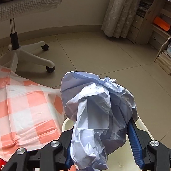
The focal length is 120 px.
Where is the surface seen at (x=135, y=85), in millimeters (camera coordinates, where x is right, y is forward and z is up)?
(373, 840, -1)

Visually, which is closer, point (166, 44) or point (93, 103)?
point (93, 103)

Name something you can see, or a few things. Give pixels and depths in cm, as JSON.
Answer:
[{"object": "orange checked cloth", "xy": [16, 110], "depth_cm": 30.3}]

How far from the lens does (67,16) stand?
1164mm

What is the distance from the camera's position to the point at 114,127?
0.095 m

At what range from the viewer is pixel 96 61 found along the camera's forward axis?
97.6 cm

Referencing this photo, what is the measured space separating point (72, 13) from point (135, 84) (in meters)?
1.016

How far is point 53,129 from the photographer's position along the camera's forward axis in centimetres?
28.7

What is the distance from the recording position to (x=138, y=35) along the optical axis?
129.9 cm

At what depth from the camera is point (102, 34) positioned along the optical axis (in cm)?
139.8

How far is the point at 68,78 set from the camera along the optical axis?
11.1 centimetres

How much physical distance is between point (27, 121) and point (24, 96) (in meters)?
0.088

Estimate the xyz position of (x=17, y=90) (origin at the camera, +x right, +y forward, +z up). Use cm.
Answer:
(-22.6, 35.0, -1.4)

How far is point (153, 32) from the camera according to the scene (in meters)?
1.397

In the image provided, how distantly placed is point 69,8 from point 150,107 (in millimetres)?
1238

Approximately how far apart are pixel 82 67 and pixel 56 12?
0.730m

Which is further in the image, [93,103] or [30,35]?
[30,35]

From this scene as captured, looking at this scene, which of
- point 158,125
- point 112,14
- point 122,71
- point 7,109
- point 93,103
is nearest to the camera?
point 93,103
